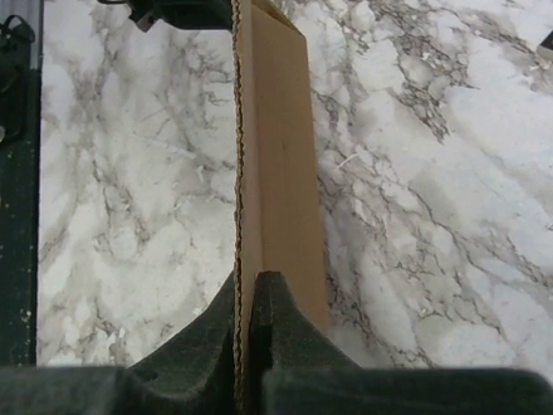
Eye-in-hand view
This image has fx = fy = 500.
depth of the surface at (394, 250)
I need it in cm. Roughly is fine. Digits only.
36

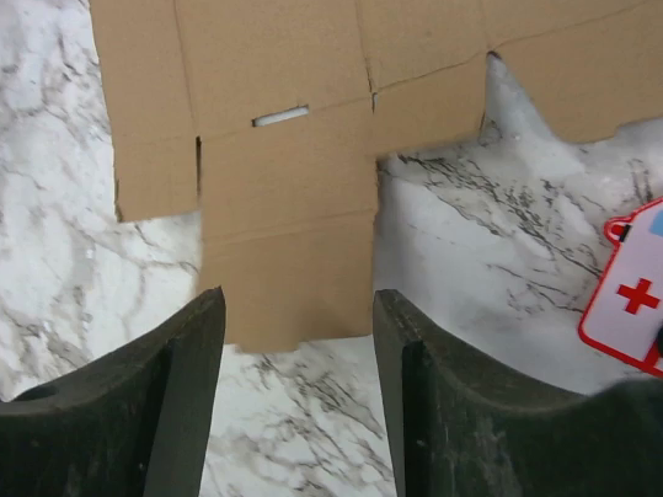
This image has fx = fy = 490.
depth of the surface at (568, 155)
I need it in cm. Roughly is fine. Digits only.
18

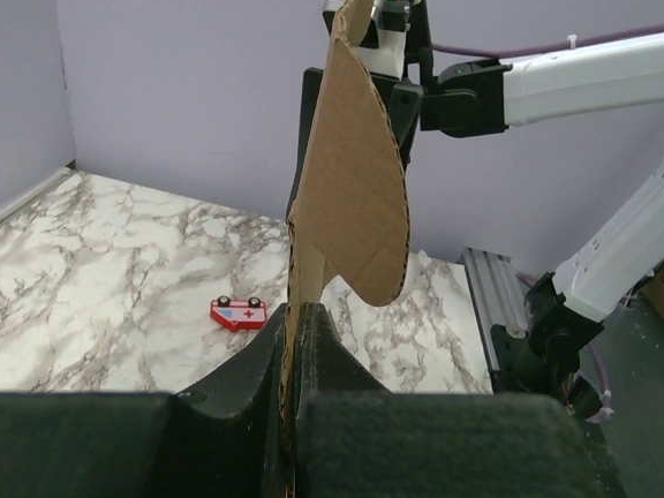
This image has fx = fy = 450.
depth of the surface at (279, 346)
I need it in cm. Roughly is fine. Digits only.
10

